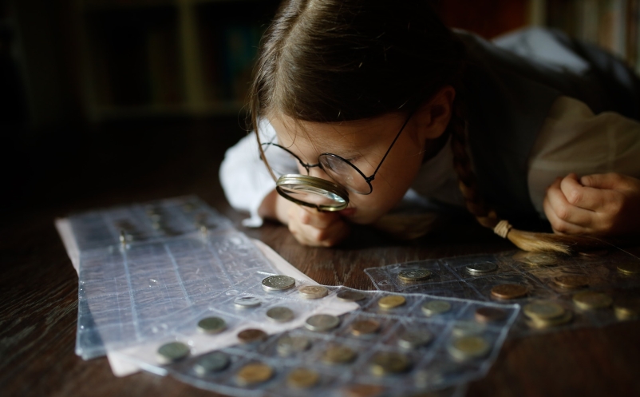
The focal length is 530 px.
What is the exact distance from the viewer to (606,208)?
0.71 m

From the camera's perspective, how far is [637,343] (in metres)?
0.49

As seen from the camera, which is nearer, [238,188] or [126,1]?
[238,188]

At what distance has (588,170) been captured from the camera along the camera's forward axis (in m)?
0.81

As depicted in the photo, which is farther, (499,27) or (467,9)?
(499,27)

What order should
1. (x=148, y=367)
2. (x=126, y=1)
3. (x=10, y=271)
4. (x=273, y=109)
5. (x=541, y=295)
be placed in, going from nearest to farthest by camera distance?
1. (x=148, y=367)
2. (x=541, y=295)
3. (x=273, y=109)
4. (x=10, y=271)
5. (x=126, y=1)

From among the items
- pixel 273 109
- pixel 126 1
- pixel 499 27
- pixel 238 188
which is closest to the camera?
pixel 273 109

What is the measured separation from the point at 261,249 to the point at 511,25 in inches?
77.0

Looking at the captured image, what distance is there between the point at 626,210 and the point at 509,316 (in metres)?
0.30

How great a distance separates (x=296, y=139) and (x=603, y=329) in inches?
16.6

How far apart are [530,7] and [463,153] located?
1.83m

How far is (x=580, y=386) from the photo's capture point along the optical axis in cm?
43

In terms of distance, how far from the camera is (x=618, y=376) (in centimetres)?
44

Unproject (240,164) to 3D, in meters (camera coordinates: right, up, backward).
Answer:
(-0.18, 0.08, -1.20)

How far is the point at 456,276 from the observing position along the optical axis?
67 cm

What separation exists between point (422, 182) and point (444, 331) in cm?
46

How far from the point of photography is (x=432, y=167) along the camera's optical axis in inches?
35.6

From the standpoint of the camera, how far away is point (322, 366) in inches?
18.5

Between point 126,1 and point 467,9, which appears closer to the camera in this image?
point 467,9

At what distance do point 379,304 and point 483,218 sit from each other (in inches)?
12.1

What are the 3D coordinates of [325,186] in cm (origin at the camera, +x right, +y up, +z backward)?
(1, 2, -70)

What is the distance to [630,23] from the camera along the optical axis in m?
2.08

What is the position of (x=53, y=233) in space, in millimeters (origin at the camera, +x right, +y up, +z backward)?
(-530, -70, -1064)
